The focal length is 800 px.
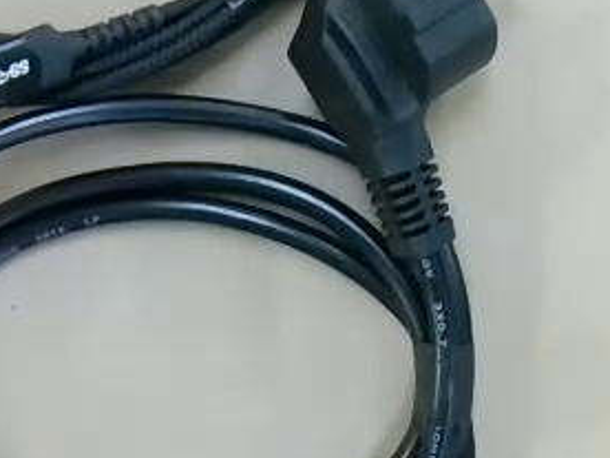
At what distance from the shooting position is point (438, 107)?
192mm

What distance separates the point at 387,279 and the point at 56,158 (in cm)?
8.9

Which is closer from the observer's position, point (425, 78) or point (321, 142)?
point (425, 78)

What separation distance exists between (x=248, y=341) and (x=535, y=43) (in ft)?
0.340

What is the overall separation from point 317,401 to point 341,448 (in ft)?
0.047

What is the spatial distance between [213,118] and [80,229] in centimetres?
4.4

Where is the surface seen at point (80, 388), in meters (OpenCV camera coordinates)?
(-0.060, 0.042, 0.206)

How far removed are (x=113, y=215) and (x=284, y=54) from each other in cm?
5.7

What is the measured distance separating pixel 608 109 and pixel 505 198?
0.114ft

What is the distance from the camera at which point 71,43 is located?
17.6 cm

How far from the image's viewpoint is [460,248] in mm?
196

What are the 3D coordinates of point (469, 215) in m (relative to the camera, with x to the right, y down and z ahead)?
(0.040, -0.004, 0.194)

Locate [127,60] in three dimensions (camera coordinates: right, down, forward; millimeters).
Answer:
(-41, -40, 181)

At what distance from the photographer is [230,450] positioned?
205 millimetres

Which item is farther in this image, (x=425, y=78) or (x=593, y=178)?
(x=593, y=178)

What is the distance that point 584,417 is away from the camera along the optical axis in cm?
19.8

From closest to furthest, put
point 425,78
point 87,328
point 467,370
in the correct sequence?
point 425,78 → point 467,370 → point 87,328

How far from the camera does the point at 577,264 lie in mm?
194

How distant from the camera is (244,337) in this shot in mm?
202

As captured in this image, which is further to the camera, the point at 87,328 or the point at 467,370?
the point at 87,328

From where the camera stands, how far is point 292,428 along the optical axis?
204 mm

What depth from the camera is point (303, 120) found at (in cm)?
18.8

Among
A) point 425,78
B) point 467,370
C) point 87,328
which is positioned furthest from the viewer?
point 87,328
